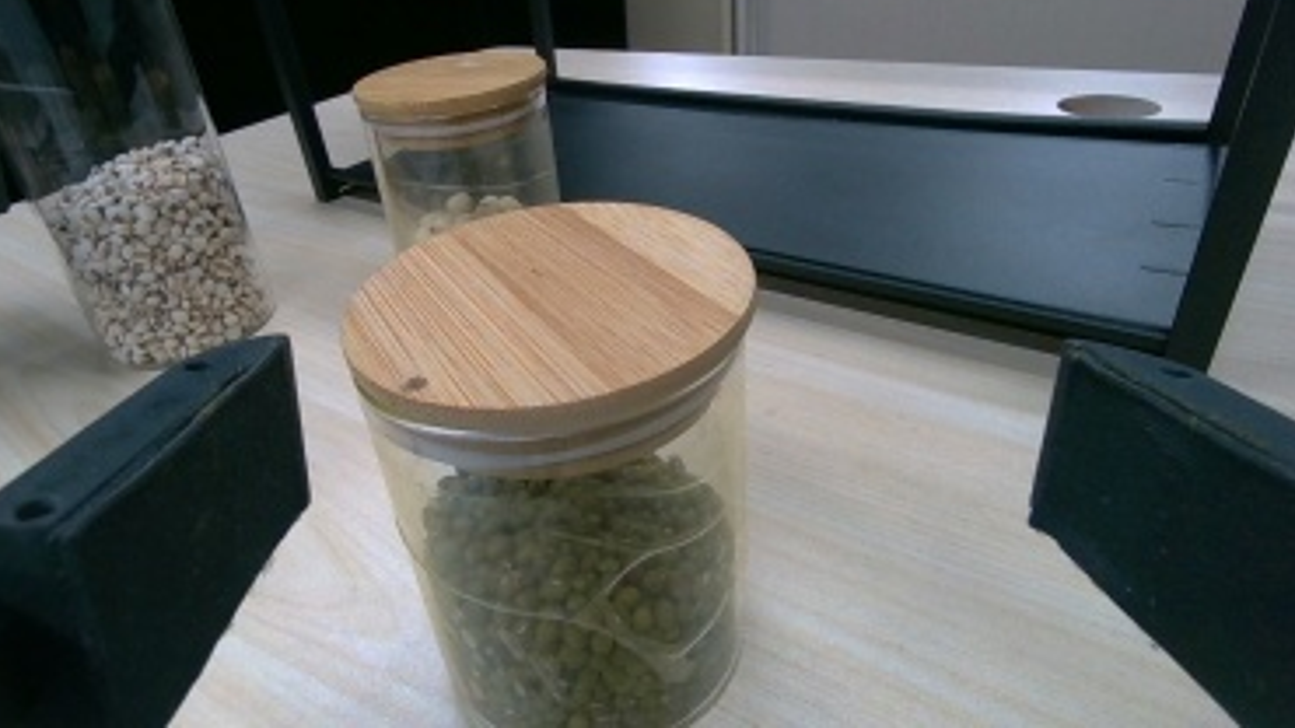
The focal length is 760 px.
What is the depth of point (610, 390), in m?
0.110
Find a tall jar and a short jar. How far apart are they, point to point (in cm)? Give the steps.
Tall jar: at (117, 152), depth ≈ 26.9 cm
Short jar: at (565, 484), depth ≈ 11.8 cm
Gap in the image plane ≈ 18.5 cm
Depth gap = 26.9 − 11.8 = 15.1 cm
Total distance = √(gap in the image plane² + depth gap²) = √(18.5² + 15.1²) = 23.9 cm
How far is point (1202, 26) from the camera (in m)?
1.523
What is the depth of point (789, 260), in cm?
29.5
